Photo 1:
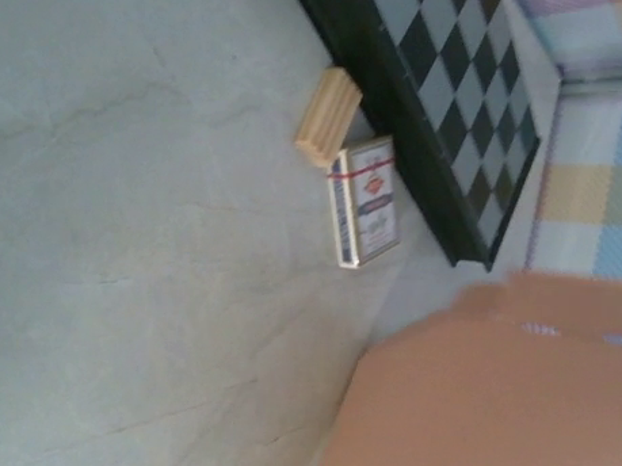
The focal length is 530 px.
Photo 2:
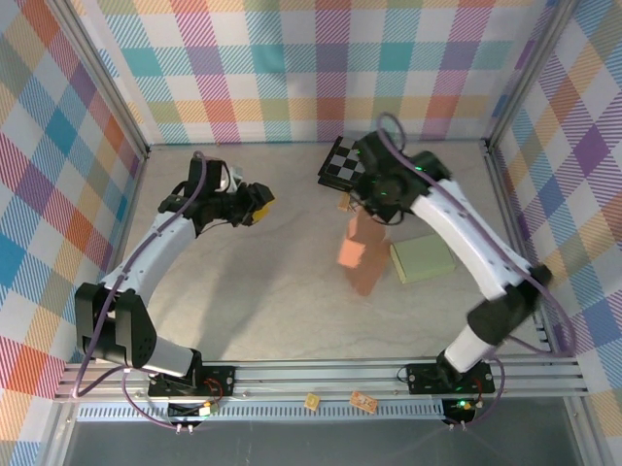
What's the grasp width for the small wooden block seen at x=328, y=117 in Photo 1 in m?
0.033 m
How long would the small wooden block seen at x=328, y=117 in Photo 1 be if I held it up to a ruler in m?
0.064 m
